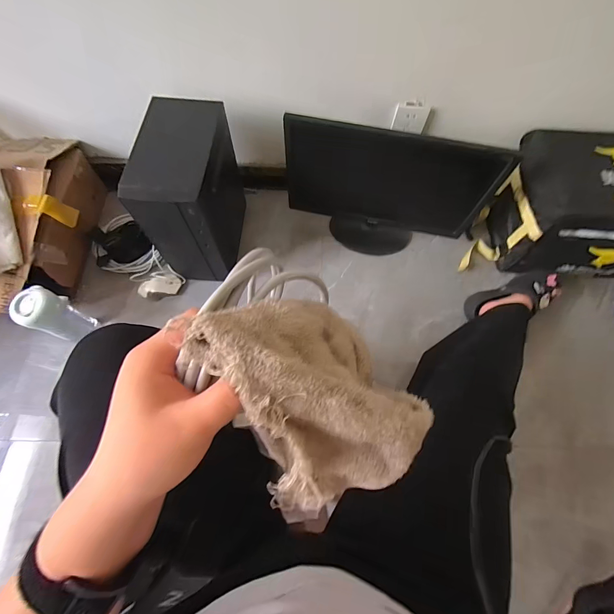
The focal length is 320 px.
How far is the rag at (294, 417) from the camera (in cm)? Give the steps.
Opposite edges: (262, 301), (375, 489)
True size ≈ 11.8 cm
Size in the image = sqrt((375 - 262)^2 + (489 - 301)^2) = 219 px
Distance = focal length * true size / size in the image = 320 * 11.8 / 219 = 17.2 cm
